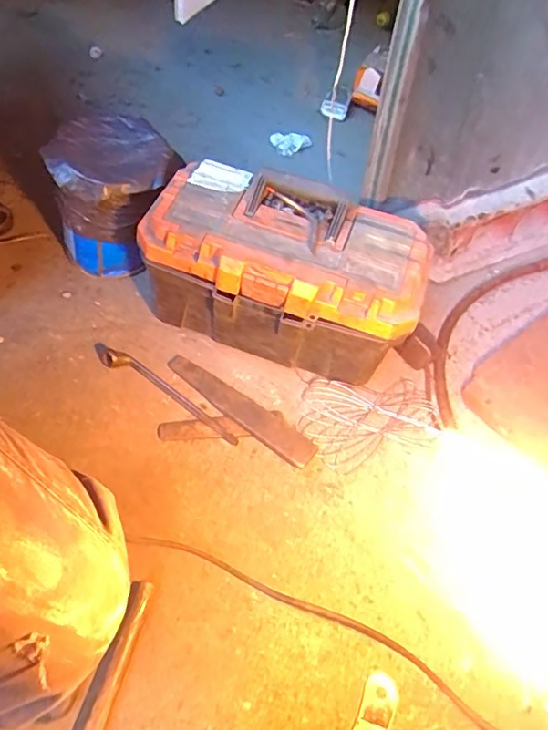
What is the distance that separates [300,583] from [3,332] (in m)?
0.577

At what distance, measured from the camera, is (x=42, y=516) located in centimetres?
34.4

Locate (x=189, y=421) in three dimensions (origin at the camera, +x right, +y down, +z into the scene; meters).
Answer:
(-0.124, 0.081, 0.764)

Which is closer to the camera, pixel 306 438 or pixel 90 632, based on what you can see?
pixel 90 632

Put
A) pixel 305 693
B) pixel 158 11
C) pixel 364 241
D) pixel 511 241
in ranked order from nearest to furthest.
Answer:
pixel 305 693, pixel 364 241, pixel 511 241, pixel 158 11

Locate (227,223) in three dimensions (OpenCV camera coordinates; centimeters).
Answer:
(-6.5, -19.2, 72.5)

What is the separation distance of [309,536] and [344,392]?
0.233 meters

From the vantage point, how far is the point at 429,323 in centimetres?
97.9

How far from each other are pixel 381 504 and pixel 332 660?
209mm

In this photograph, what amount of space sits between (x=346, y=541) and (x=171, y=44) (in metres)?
1.291

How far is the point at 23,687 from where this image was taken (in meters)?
0.320

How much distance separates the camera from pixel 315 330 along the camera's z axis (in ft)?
2.385

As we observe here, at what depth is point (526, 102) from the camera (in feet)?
3.028

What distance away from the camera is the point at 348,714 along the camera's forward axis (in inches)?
23.39

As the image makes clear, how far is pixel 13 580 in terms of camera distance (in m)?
0.315

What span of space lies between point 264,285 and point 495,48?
470 millimetres

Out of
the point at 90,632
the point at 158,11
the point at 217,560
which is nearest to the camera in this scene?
the point at 90,632

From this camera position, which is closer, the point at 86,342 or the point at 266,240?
the point at 266,240

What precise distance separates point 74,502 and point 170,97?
3.885 ft

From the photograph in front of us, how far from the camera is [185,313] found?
2.716ft

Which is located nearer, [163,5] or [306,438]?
[306,438]

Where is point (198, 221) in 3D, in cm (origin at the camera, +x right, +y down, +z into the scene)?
(-10.4, -19.3, 71.8)

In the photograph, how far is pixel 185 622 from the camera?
2.029 ft
